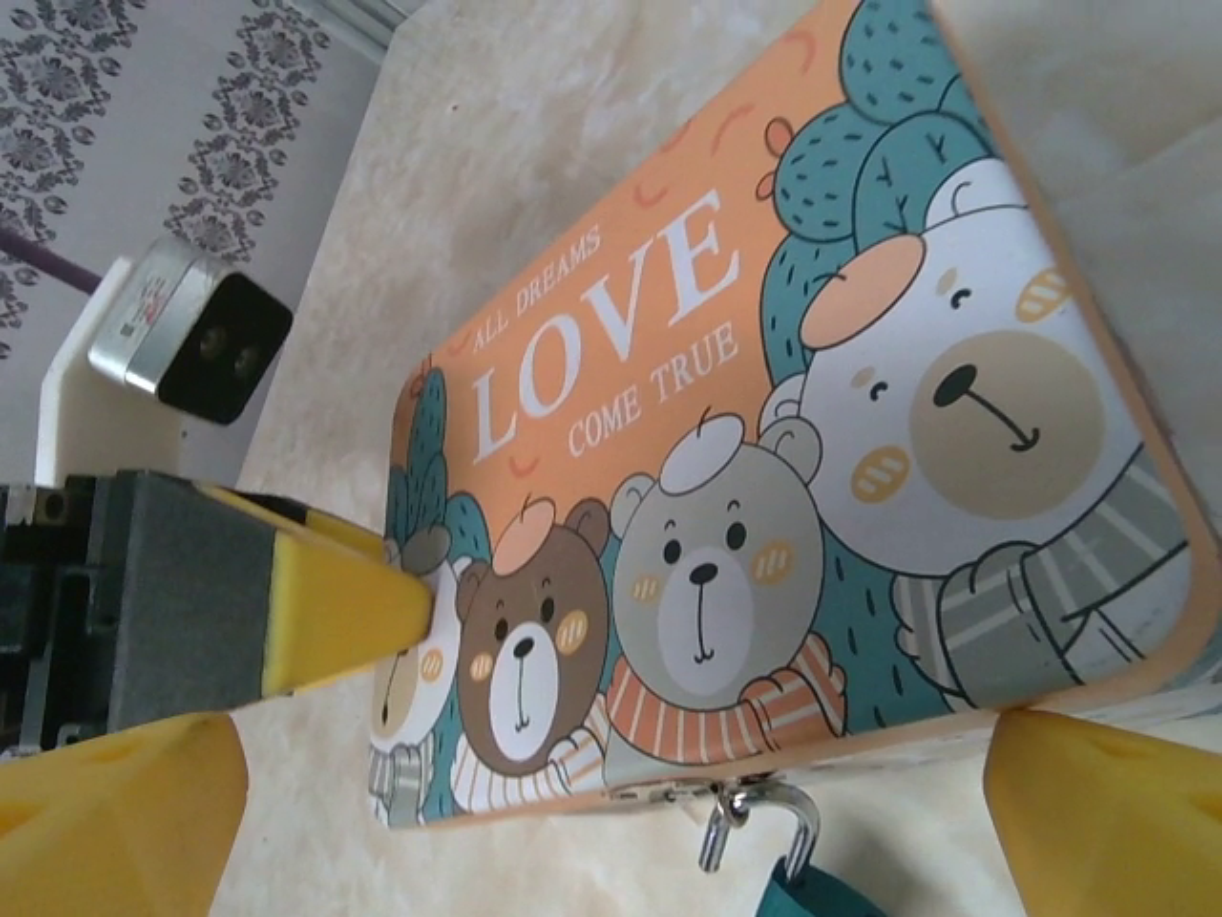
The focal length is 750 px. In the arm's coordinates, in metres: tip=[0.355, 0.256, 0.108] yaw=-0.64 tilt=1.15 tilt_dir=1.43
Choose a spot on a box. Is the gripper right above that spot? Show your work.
Box: at (795, 478)
Spot straight below the gripper: (729, 762)
Offset right in the picture ≈ 0.018 m
Offset up in the picture ≈ 0.038 m
Picture right, in the arm's axes = (cos(yaw), sin(yaw)) = (cos(-0.64), sin(-0.64)) = (0.802, -0.597)
Picture up, in the arm's axes = (-sin(yaw), cos(yaw)) = (0.597, 0.802)
Move = offset right × picture right + offset up × picture up = 0.018 × (0.802, -0.597) + 0.038 × (0.597, 0.802) = (0.037, 0.020) m
Goal = tip + move = (0.355, 0.256) + (0.037, 0.020) = (0.392, 0.276) m
Distance to move = √(0.037² + 0.020²) = 0.042 m
Lined up (within 0.02 m)? 0.042 ≥ 0.02, so no
